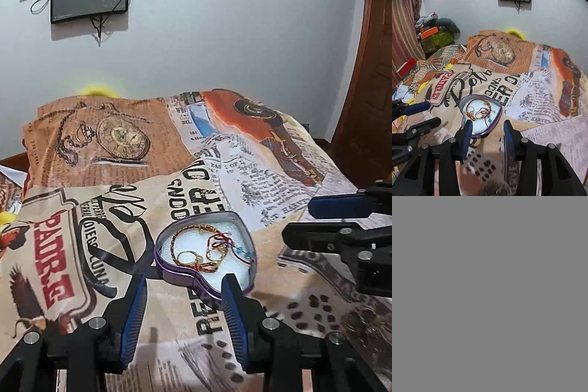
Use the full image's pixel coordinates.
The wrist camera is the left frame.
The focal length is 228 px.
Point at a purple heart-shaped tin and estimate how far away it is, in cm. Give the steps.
Location: (169, 271)
Opposite edges: (162, 272), (254, 245)
Apparent span = √((254 − 162)² + (272 − 245)²) = 96 px
Physical span ≈ 9.6 cm
Distance from the camera = focal length × physical span ÷ apparent span = 228 × 9.6 ÷ 96 = 22.8 cm
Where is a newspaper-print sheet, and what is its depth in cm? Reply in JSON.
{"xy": [118, 140], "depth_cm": 45.7}
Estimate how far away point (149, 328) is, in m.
0.19
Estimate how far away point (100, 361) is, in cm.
6.2
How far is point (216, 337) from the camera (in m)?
0.18
